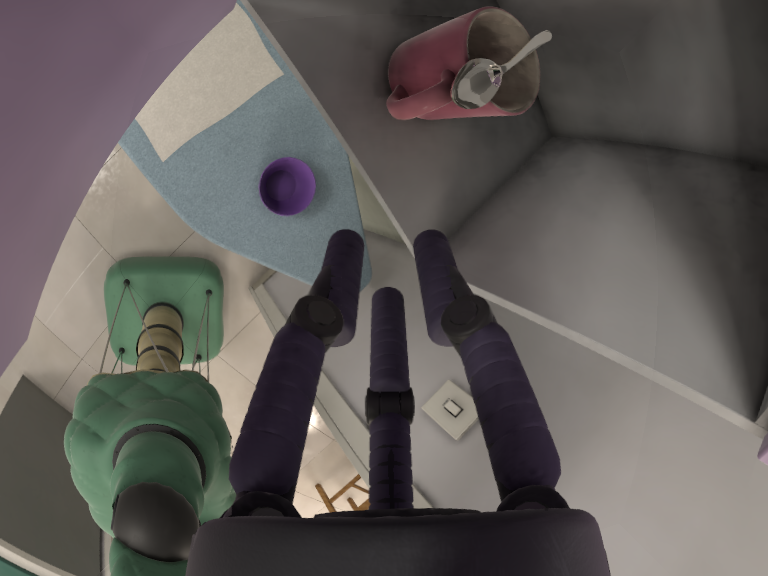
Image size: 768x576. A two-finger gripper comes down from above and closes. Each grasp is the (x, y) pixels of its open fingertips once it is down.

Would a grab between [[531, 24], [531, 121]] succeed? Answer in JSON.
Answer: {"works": false, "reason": "off_balance"}

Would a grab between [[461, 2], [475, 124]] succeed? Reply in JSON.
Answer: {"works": true}

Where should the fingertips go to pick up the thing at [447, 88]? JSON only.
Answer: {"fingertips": [[473, 6], [493, 124]]}

